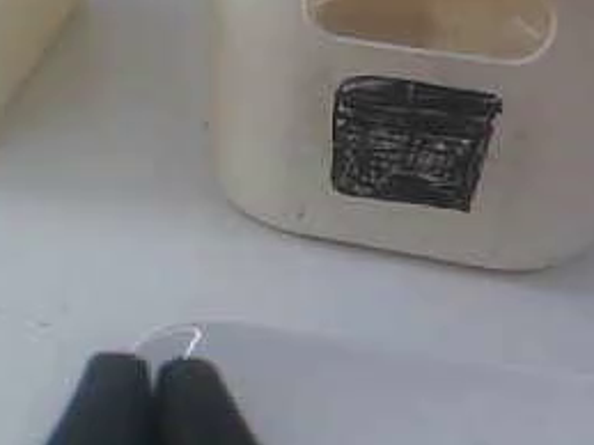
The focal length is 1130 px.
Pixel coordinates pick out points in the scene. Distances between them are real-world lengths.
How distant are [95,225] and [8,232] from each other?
0.116 feet

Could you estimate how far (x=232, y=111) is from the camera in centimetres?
42.9

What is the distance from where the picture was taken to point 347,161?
0.422m

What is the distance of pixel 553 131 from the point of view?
1.305 feet

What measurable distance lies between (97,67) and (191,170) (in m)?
0.105

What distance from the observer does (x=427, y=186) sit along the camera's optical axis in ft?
1.387

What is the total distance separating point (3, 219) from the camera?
1.493ft

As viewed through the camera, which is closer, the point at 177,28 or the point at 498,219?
the point at 498,219

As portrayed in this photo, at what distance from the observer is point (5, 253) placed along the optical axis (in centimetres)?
43.7

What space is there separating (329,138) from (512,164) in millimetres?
64

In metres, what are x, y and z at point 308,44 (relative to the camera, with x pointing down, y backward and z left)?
(-0.061, -0.388, -0.004)

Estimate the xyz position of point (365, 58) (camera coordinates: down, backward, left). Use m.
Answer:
(-0.056, -0.387, -0.023)

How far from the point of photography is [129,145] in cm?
50.8

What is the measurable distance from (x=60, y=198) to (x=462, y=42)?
22.3cm

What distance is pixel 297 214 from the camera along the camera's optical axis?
0.449 meters

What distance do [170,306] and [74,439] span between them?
327 mm

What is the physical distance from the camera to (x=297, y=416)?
38.0 centimetres

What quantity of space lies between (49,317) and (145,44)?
223 mm

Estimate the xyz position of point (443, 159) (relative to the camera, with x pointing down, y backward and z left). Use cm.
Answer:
(-2.3, -41.3, -5.2)
